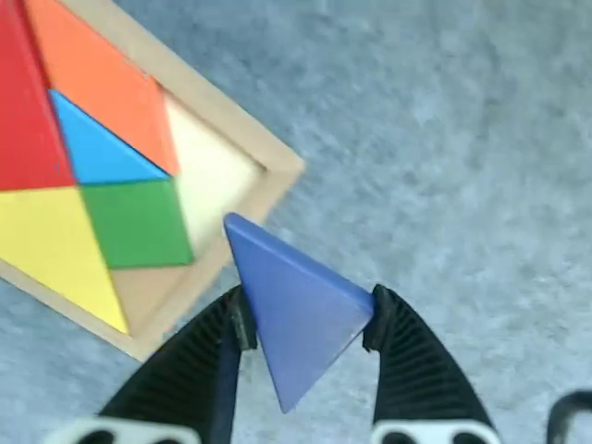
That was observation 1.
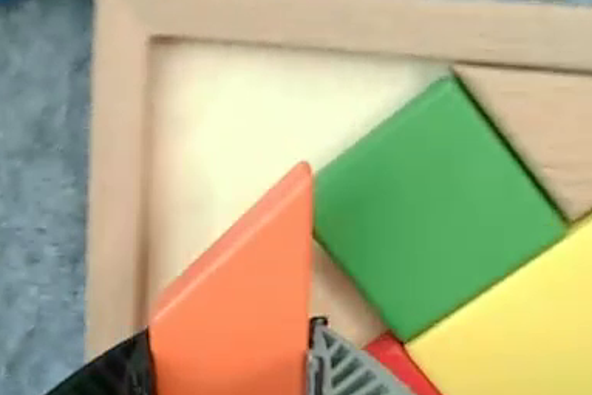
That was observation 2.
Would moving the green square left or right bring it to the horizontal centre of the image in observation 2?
left
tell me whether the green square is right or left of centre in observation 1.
left
